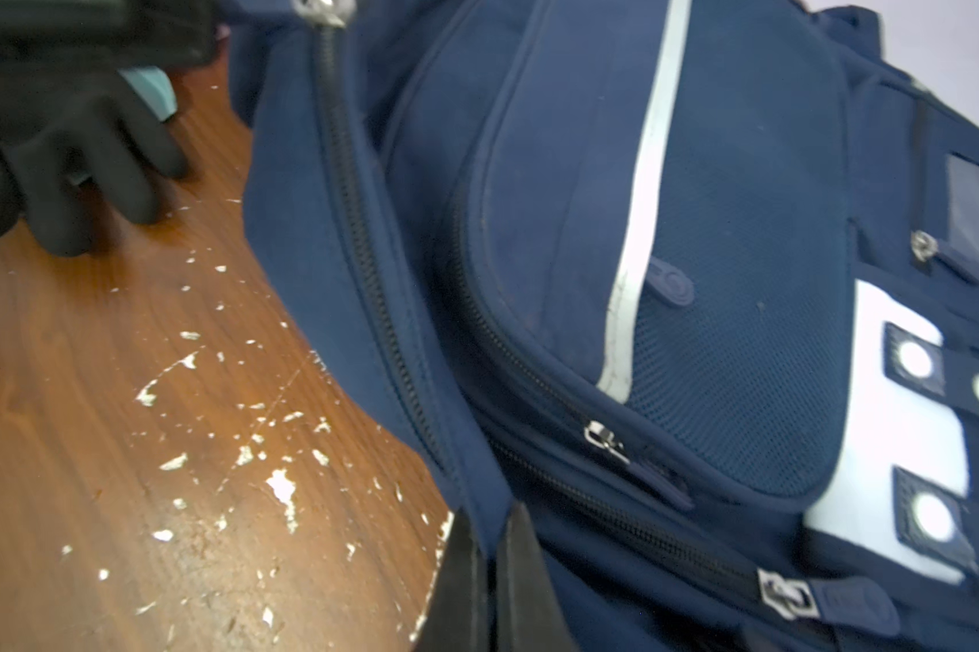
How far should you strafe to line up with the silver zipper slider at (595,432)? (in cm) Roughly is fine.
5 right
What's the distance to the silver zipper slider at (595,432) from the camera position? (in cm) Roughly is fine.
13
